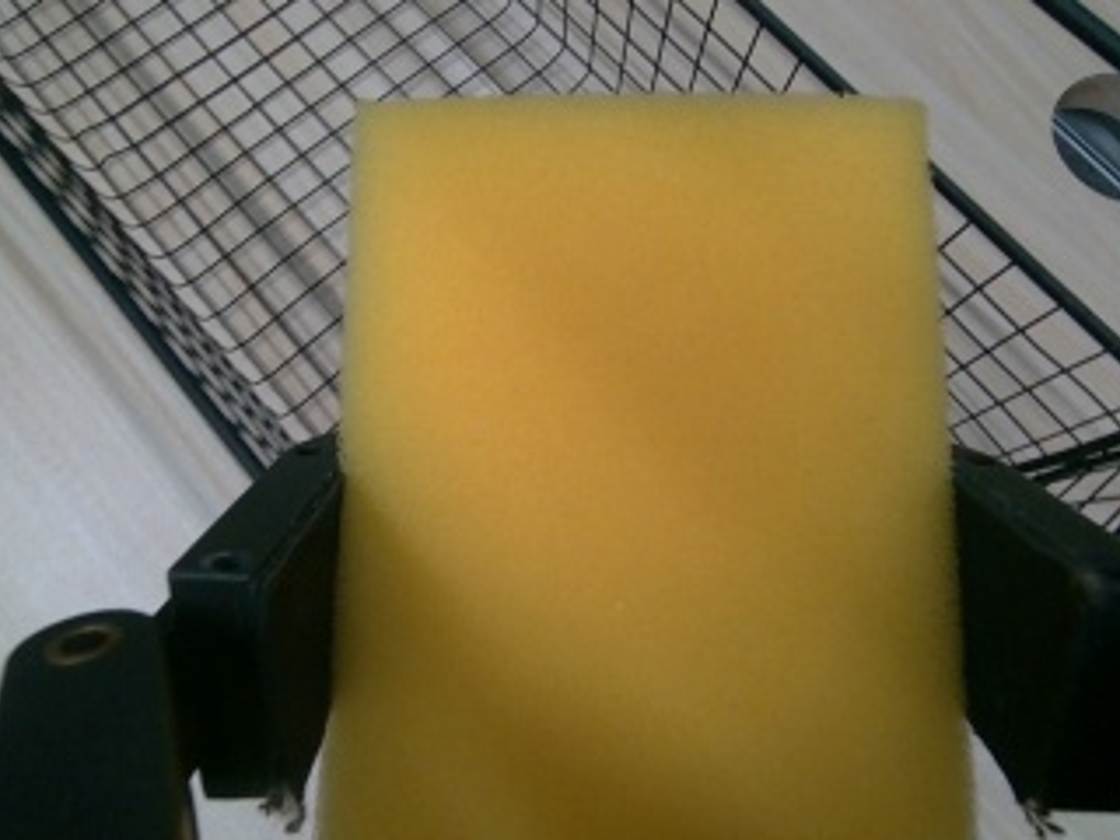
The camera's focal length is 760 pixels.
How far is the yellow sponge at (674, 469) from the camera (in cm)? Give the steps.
True span ~ 6.3 cm
Edge pixels: (348, 469), (946, 469)
Apparent span = 946 - 348 = 598 px
Distance from the camera = focal length * true span / apparent span = 760 * 6.3 / 598 = 8.0 cm
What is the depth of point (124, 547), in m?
0.212
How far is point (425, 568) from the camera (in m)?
0.078
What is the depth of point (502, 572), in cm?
7.7
